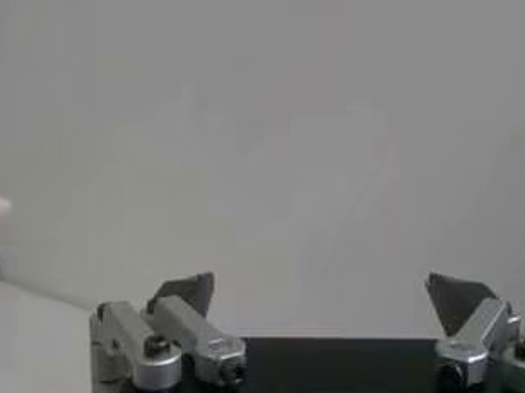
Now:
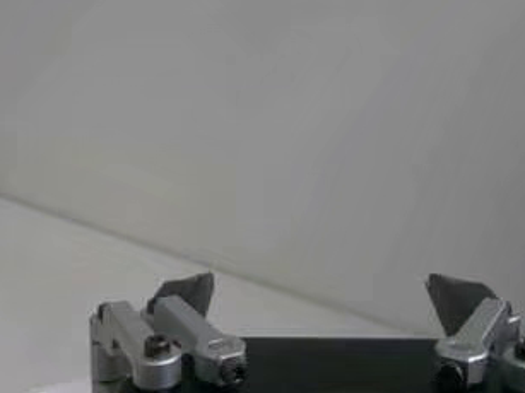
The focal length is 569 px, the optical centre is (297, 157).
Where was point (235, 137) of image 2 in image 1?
[262, 229]
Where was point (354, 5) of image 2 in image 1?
[379, 99]
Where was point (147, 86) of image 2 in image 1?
[176, 179]
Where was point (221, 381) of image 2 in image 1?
on the gripper
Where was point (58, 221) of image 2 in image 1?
[87, 314]
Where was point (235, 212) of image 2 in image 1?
[263, 304]
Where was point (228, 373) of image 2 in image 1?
on the gripper
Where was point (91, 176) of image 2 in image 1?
[120, 268]
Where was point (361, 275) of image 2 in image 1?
hidden
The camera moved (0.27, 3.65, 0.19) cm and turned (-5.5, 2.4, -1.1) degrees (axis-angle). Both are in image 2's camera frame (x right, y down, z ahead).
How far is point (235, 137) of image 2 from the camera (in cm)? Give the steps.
Same point in image 1: (262, 229)
Lens distortion: small
Corrected for the turn = (262, 229) rotated by (5.5, -2.4, 1.1) degrees = (237, 173)
Shift in y = 173 - 137 = 36 px
Pixels from centre = 173 - 157 = 16 px
Depth = (focal length × move down - pixels from centre × move ahead) / shift = (569 × 3.65 - 16 × 0.19) / 36 = (2076.85 - 3.04) / 36 = 2073.81 / 36 = 57.6 cm
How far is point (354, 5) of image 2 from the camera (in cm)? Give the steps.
Same point in image 1: (379, 99)
Lens distortion: small
Corrected for the turn = (379, 99) rotated by (5.5, -2.4, 1.1) degrees = (357, 45)
Shift in y = 45 - 5 = 40 px
Pixels from centre = 45 - 157 = -112 px
Depth = (focal length × move down - pixels from centre × move ahead) / shift = (569 × 3.65 - (-112) × 0.19) / 40 = (2076.85 - (-21.28)) / 40 = 2098.13 / 40 = 52.5 cm
